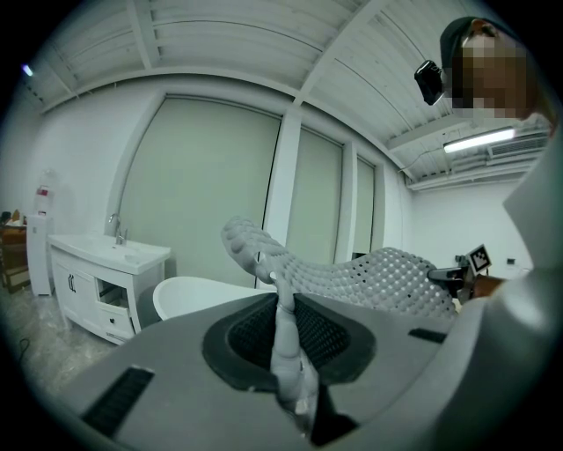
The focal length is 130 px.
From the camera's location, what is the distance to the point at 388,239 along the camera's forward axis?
187.6 centimetres

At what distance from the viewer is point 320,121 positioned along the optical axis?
143.1cm

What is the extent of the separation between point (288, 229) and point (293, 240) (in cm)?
13.9

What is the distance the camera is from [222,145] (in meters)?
1.192

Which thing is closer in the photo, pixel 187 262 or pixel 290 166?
pixel 187 262

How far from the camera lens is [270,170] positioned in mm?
1378

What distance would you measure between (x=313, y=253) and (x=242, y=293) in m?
0.918

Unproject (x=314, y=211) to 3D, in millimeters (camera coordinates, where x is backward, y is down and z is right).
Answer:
(-1569, -176, 374)

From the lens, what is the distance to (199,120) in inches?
42.89

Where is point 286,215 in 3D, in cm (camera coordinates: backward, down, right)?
(-129.2, -10.9, 2.8)

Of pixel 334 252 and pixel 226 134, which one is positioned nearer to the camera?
pixel 226 134

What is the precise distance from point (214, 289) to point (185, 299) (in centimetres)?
25.8

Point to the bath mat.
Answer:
[370, 277]

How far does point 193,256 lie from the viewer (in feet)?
3.601

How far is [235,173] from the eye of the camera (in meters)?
1.246

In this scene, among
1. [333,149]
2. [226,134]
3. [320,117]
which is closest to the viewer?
[226,134]

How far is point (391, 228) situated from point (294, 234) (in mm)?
1772

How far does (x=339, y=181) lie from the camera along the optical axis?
68.23 inches
